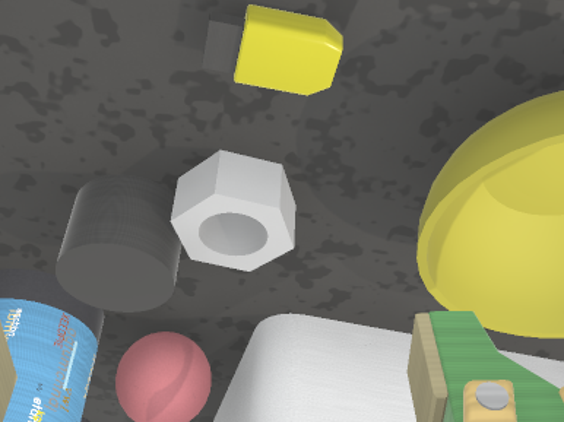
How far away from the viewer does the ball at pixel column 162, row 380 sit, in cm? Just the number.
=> 32.7
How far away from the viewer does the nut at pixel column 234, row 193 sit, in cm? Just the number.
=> 25.2
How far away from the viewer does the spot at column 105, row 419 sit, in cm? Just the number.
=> 43.3
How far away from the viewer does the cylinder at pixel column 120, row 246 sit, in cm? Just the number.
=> 25.5
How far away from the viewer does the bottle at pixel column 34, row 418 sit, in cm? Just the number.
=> 28.9
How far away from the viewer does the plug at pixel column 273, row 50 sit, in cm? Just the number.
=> 21.5
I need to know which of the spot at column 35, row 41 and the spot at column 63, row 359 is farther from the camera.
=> spot at column 63, row 359
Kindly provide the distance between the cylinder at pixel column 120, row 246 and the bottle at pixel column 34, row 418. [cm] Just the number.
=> 8.4
